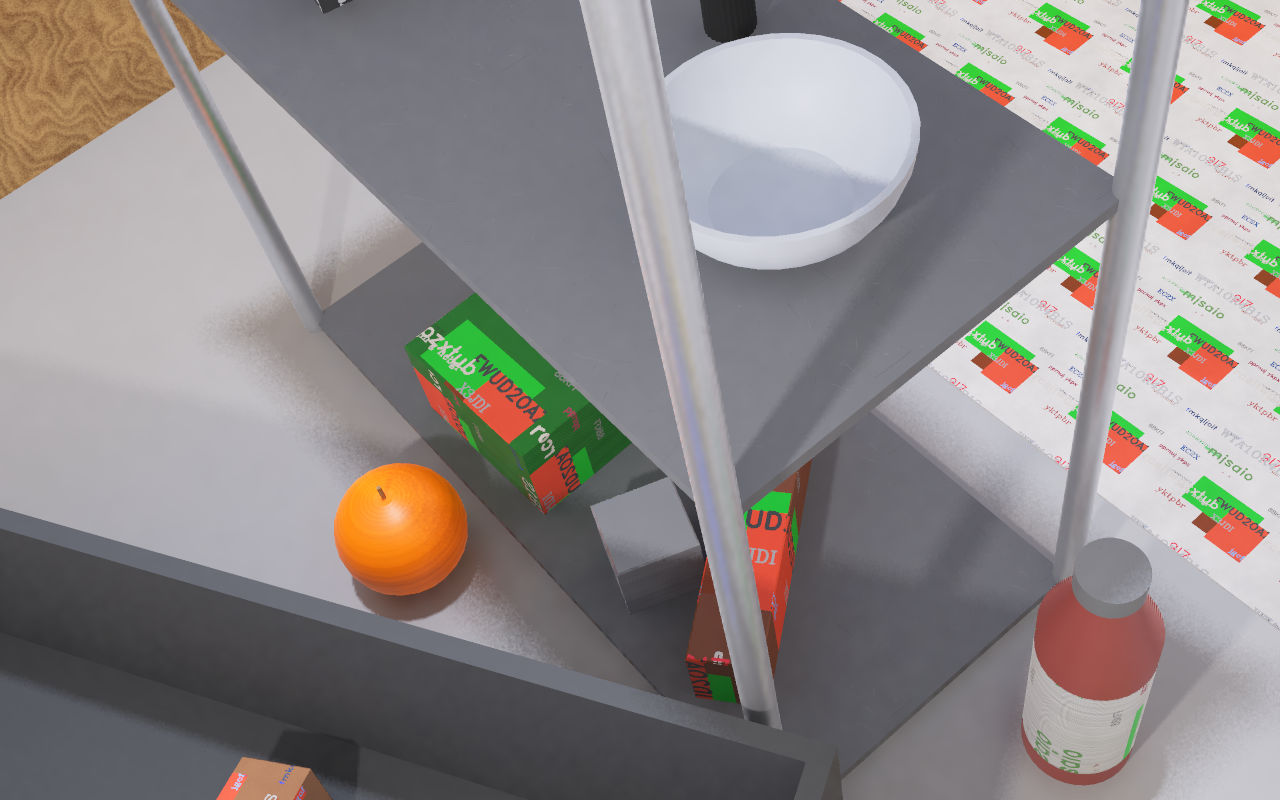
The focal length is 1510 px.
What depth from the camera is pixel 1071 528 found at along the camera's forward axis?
73.2 centimetres

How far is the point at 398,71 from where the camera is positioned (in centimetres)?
64.1

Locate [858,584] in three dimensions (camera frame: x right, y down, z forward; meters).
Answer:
(0.115, 0.097, 0.798)

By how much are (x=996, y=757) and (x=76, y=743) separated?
486 millimetres

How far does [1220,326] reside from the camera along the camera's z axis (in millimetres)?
1976

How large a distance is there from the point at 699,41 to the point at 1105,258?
7.32 inches

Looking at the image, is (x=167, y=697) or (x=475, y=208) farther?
(x=167, y=697)

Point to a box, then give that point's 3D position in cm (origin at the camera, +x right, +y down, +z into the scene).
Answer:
(512, 404), at (-6.9, 0.2, 82.1)

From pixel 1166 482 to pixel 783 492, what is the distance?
4.000 feet

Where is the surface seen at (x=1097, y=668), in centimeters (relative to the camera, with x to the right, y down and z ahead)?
(19.0, 11.2, 62.9)

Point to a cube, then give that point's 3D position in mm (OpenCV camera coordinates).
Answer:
(650,544), at (5, 74, 778)

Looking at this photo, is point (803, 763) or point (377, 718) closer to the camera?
point (803, 763)

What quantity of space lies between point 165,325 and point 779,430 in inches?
23.55

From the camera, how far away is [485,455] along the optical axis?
873mm

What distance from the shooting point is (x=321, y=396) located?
933 millimetres

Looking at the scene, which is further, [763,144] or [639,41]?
[763,144]

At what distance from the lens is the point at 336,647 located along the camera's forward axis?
66.6 centimetres

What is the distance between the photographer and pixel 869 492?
829 mm

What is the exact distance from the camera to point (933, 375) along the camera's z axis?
0.875 metres
